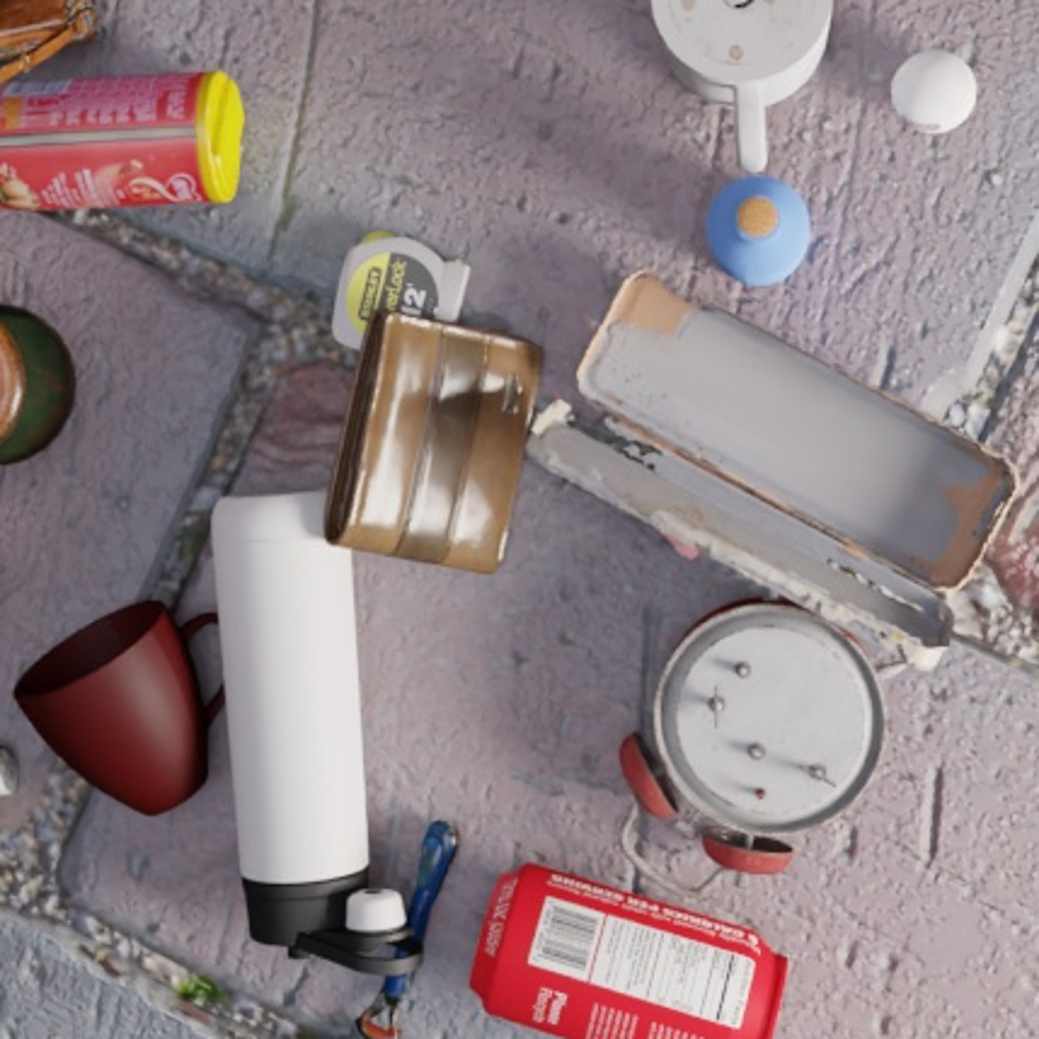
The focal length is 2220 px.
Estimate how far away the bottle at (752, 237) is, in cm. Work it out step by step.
Edges: (758, 173), (758, 287)
Real size across the view ≈ 5.3 cm
Size in pixels = 287 - 173 = 114 px
Distance from the camera = focal length × real size / size in pixels = 2220 × 5.3 / 114 = 103.2 cm
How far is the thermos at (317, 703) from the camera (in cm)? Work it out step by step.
Edges: (260, 495), (342, 966)
Real size across the view ≈ 23.6 cm
Size in pixels = √((342 - 260)² + (966 - 495)²) = 478 px
Distance from the camera = focal length × real size / size in pixels = 2220 × 23.6 / 478 = 109.6 cm
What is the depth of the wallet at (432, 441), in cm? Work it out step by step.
Edges: (459, 323), (409, 560)
Real size across the view ≈ 11.9 cm
Size in pixels = √((459 - 409)² + (560 - 323)²) = 242 px
Distance from the camera = focal length × real size / size in pixels = 2220 × 11.9 / 242 = 109.2 cm
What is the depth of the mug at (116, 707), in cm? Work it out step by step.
Edges: (151, 599), (151, 815)
Real size across the view ≈ 10.9 cm
Size in pixels = 815 - 599 = 216 px
Distance from the camera = focal length × real size / size in pixels = 2220 × 10.9 / 216 = 112.0 cm
